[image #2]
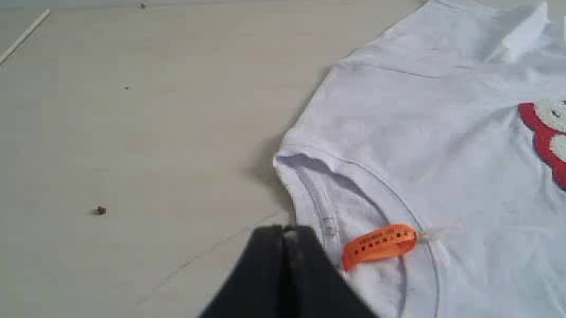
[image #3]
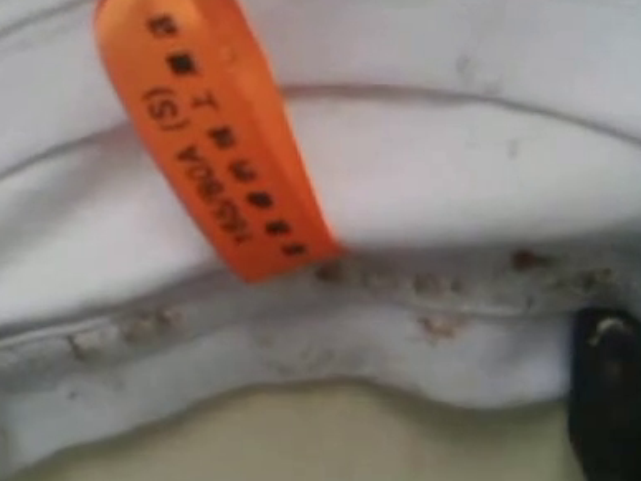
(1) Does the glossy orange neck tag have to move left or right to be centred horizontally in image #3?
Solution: right
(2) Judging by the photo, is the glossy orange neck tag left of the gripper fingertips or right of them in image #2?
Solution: right
